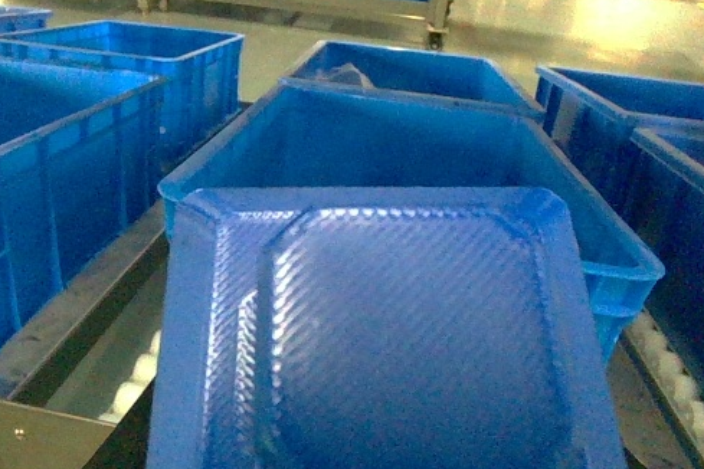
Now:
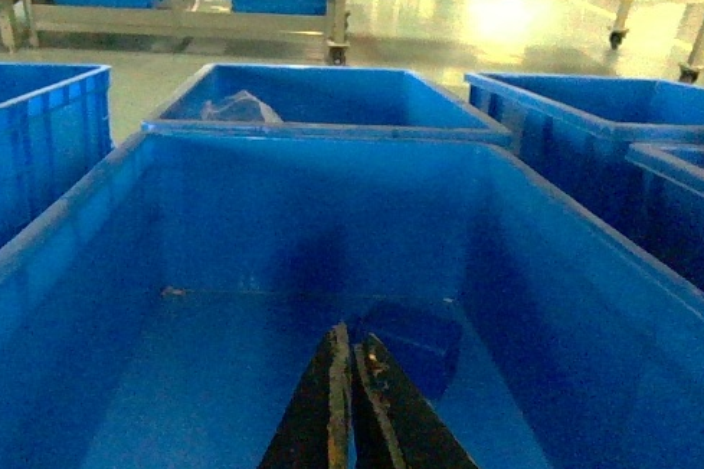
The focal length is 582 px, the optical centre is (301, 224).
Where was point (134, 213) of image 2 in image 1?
[271, 137]
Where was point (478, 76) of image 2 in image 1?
[545, 69]
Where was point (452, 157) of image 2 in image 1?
[496, 124]
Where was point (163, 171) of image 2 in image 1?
[290, 113]
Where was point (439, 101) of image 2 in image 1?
[501, 85]
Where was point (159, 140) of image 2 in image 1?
[292, 91]
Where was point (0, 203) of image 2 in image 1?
[169, 127]
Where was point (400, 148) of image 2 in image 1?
[459, 114]
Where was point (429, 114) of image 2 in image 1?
[496, 96]
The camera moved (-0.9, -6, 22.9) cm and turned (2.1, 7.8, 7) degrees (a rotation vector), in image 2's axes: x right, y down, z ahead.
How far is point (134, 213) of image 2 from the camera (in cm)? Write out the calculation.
Match in image 1: (271, 137)
Lens distortion: small
Without the rotation = (271, 137) rotated by (-2.1, -7.8, -7) degrees = (182, 167)
Parallax in x = 182 - 134 = 48 px
Pixels from centre = 182 - 301 = -119 px
Depth = (focal length × move right - pixels from centre × move ahead) / parallax = (582 × (-0.9) - (-119) × 22.9) / 48 = (-523.8 - (-2725.1)) / 48 = 2201.3 / 48 = 45.9 cm
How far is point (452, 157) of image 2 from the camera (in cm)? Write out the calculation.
Match in image 1: (496, 124)
Lens distortion: small
Without the rotation = (496, 124) rotated by (-2.1, -7.8, -7) degrees = (399, 131)
Parallax in x = 399 - 452 = -53 px
Pixels from centre = 399 - 301 = 98 px
Depth = (focal length × move right - pixels from centre × move ahead) / parallax = (582 × (-0.9) - 98 × 22.9) / (-53) = (-523.8 - 2244.2) / (-53) = -2768 / (-53) = 52.2 cm
